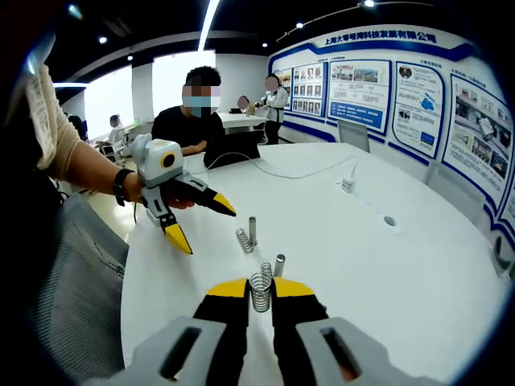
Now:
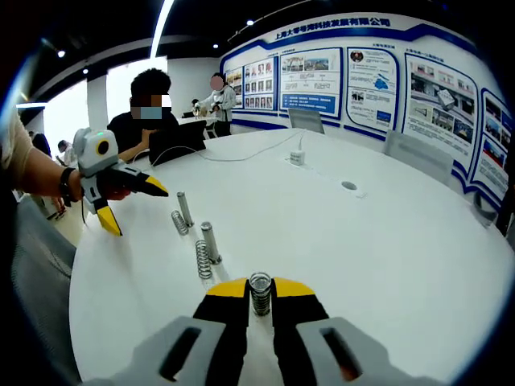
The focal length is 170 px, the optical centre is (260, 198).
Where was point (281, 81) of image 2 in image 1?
[330, 88]
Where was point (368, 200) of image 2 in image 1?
[404, 238]
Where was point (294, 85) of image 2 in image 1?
[343, 94]
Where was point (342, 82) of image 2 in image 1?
[390, 97]
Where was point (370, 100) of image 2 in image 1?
[416, 120]
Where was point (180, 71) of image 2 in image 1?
[229, 66]
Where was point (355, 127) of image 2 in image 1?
[399, 145]
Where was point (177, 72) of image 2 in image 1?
[226, 67]
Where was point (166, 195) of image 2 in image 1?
[234, 215]
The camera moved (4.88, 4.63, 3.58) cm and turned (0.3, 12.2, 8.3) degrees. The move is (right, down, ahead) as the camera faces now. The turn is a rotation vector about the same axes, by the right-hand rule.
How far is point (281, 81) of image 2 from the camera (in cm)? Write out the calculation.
In image 1: (330, 88)
Lens distortion: too large to triangulate
Depth ≈ 236.1 cm
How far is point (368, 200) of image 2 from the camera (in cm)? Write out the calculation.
In image 1: (404, 238)
Lens distortion: too large to triangulate
Depth ≈ 31.2 cm
